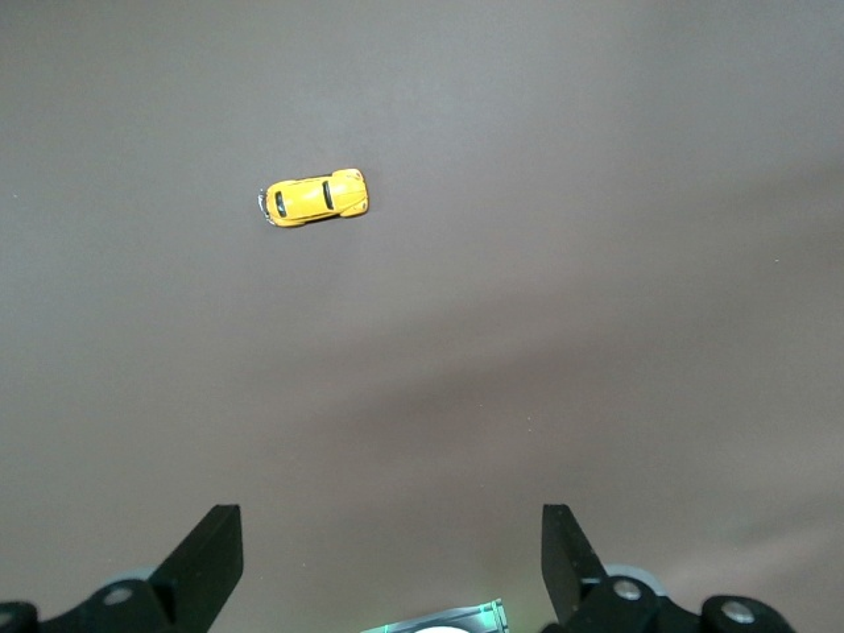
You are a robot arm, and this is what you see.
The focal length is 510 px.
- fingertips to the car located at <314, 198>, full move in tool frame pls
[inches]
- Left 4.1 inches, up 6.2 inches, forward 14.8 inches.
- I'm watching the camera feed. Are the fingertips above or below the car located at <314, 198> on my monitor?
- Below.
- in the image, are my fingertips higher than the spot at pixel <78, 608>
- Yes.
